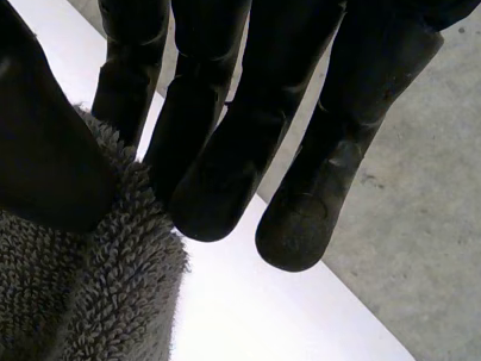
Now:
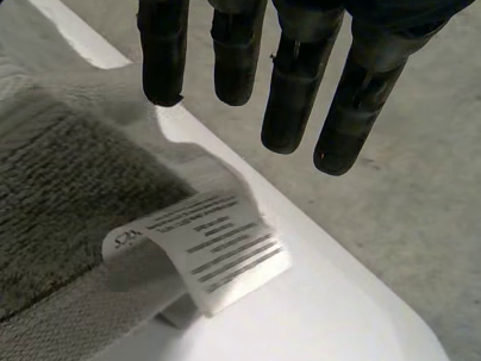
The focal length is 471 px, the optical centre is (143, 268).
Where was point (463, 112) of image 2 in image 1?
out of view
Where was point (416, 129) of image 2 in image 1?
[432, 144]
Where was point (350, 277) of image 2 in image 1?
[325, 320]
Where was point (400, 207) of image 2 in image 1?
[405, 235]
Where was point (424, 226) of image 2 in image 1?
[432, 260]
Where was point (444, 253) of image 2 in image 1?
[453, 293]
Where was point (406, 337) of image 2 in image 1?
out of view
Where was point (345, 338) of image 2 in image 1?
out of view
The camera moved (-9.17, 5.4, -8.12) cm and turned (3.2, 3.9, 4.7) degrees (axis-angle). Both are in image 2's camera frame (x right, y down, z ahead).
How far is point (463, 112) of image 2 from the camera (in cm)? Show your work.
In image 1: out of view, so can't triangulate
Depth ≈ 59.6 cm
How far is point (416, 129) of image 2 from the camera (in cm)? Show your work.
In image 1: (432, 144)
Lens distortion: small
Corrected for the turn = (432, 144) rotated by (-3.2, -3.9, -4.7) degrees = (377, 155)
Disparity in x = 377 - 416 = -39 px
Pixels from centre = 377 - 143 = 234 px
Depth = (focal length * move right - pixels from centre * move ahead) / disparity = (471 * (-9.17) - 234 * (-8.12)) / (-39) = (-4319.07 - (-1900.08)) / (-39) = -2418.99 / (-39) = 62.0 cm
